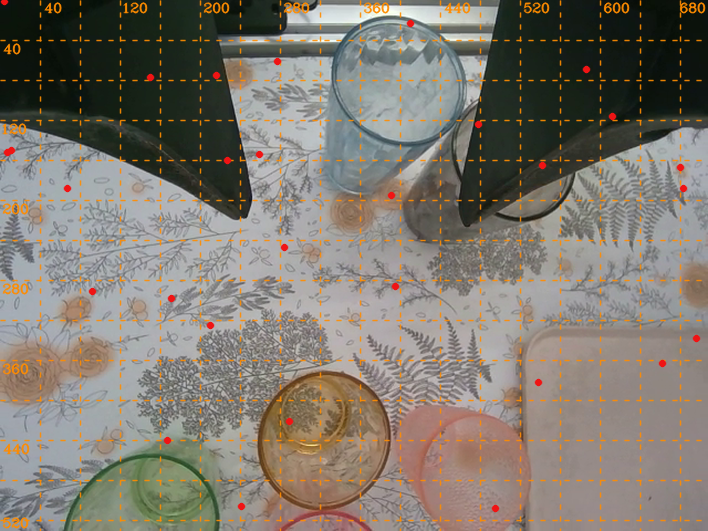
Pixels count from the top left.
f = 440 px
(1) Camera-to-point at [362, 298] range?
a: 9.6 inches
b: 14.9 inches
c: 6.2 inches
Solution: b
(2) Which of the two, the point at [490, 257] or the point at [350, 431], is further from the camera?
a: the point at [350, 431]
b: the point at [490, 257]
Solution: b
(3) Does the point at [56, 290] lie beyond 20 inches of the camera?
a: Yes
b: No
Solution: b
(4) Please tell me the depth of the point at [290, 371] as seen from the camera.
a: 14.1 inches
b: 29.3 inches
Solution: a
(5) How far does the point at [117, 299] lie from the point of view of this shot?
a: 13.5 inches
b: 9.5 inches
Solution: a
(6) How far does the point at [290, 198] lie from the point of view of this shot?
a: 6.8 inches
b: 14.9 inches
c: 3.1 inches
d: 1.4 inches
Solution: b
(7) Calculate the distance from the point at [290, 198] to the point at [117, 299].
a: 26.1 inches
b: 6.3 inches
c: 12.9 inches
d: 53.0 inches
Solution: b
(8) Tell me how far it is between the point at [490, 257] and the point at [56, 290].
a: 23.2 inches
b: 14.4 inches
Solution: b
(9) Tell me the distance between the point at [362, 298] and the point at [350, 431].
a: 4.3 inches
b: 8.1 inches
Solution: a
